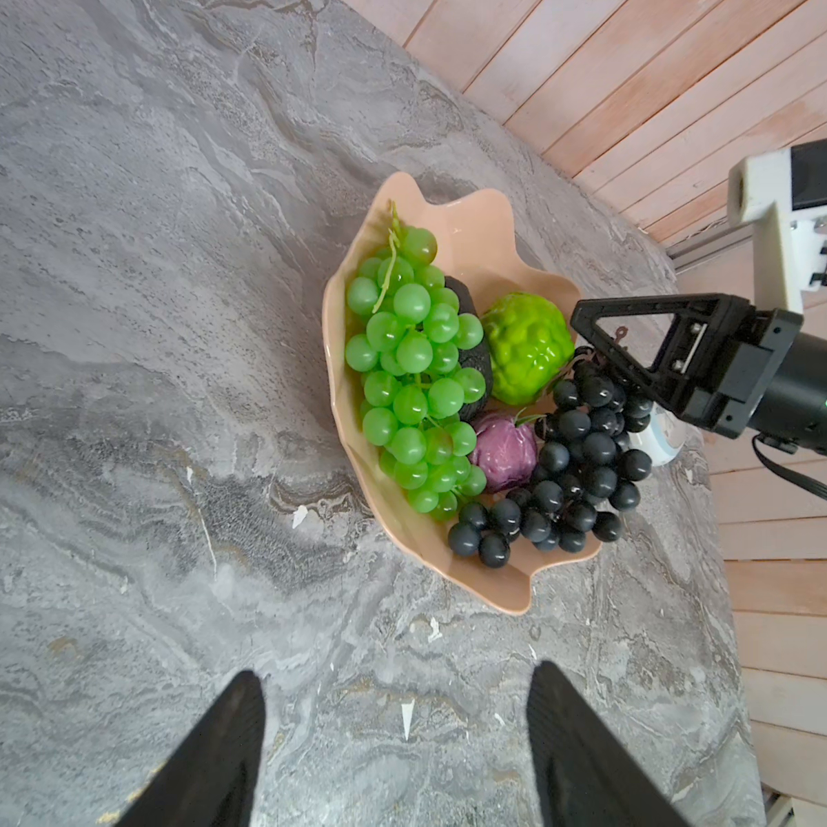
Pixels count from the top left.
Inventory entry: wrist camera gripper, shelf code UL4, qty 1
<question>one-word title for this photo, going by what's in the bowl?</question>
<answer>Produce</answer>
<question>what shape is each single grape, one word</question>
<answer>Round</answer>
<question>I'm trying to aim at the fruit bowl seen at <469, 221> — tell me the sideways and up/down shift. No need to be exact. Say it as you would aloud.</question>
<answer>right: five centimetres, then up: six centimetres</answer>
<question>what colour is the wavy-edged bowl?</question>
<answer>The bowl is a pale peach colour.</answer>
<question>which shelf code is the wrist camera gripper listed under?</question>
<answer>It's listed under shelf code UL4.</answer>
